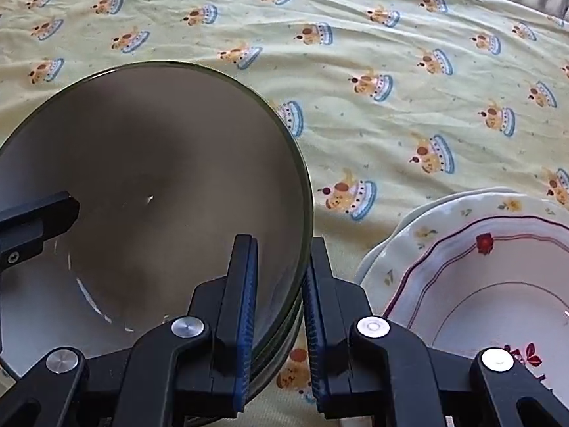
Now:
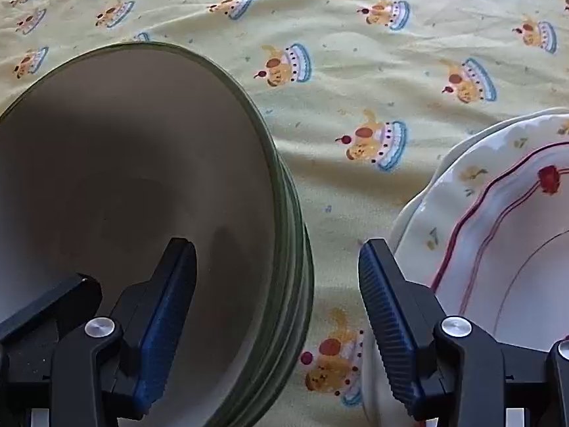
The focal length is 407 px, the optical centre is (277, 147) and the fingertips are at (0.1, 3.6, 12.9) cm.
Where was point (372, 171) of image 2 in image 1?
[345, 220]
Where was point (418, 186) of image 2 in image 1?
[381, 237]
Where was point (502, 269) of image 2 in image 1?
[439, 307]
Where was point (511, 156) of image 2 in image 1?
[457, 222]
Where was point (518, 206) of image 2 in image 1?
[457, 261]
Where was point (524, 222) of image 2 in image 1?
[461, 273]
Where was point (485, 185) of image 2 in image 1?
[433, 242]
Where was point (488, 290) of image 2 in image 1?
[427, 321]
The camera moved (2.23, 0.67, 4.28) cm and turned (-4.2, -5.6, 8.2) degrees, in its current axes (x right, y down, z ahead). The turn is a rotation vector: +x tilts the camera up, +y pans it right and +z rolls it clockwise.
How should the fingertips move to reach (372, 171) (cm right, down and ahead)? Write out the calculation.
In image 1: (345, 220)
Lens distortion: small
With the camera's turn undone = (345, 220) rotated by (4.2, 5.6, -8.2) degrees = (394, 178)
Parallax in x = 394 - 372 = 22 px
Pixels from centre = 394 - 277 = 117 px
Depth = (focal length × move right - pixels from centre × move ahead) / parallax = (407 × 2.23 - 117 × 4.28) / 22 = (907.61 - 500.76) / 22 = 406.85 / 22 = 18.5 cm
Right of the camera = (x - centre x) × depth / focal length = (372 - 277) × 18.5 / 407 = 4.3 cm
Down from the camera = (y - centre y) × depth / focal length = (171 - 147) × 18.5 / 407 = 1.1 cm
From the fingertips = (right, down, depth) - fingertips = (4.3, 1.1, 18.5) - (0.1, 3.6, 12.9) = (4.2, -2.5, 5.6) cm
Between the fingers? no
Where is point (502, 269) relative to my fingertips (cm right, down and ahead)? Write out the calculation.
In image 1: (439, 307)
Lens distortion: too large to triangulate
Depth ≈ 12.6 cm
Right of the camera ≈ 8.2 cm
Down from the camera ≈ 4.4 cm
From the fingertips = (right, down, depth) - fingertips = (8.2, 4.4, 12.6) - (0.1, 3.6, 12.9) = (8.1, 0.8, -0.3) cm
Between the fingers? no
